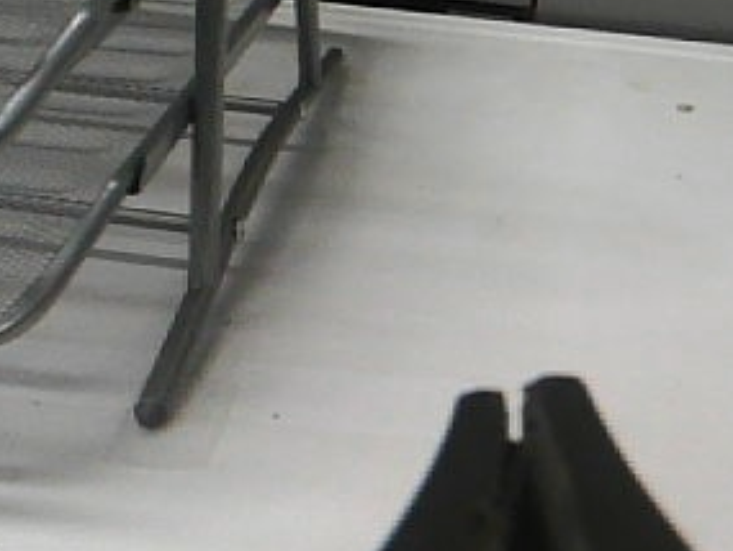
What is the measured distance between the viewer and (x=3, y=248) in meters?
0.462

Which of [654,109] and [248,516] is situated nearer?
[248,516]

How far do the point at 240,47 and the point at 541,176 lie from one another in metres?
0.148

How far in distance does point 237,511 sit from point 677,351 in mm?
163

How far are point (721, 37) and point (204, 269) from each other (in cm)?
36.2

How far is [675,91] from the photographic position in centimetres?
61.8

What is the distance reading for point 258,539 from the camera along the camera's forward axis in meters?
0.366

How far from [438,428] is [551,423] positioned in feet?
0.992

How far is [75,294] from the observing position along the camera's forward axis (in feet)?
1.511

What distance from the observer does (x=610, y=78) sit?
0.630 metres

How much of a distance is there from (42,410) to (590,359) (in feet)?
0.579

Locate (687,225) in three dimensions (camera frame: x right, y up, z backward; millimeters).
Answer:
(132, 20, -512)

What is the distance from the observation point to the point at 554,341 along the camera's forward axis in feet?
1.454

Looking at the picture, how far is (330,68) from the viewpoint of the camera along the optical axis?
617 millimetres

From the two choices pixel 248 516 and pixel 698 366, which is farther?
pixel 698 366

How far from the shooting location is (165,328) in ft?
1.463

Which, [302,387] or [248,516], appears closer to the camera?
[248,516]

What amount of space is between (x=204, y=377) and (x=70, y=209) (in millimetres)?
97

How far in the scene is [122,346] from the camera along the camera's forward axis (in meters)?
0.437

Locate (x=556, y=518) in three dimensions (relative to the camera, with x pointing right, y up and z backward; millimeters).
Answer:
(13, -17, -89)

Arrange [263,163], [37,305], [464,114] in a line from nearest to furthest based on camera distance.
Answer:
[37,305]
[263,163]
[464,114]

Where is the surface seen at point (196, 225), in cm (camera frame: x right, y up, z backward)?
(-5.6, 1.7, -43.1)

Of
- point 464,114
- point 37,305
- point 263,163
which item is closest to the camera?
point 37,305
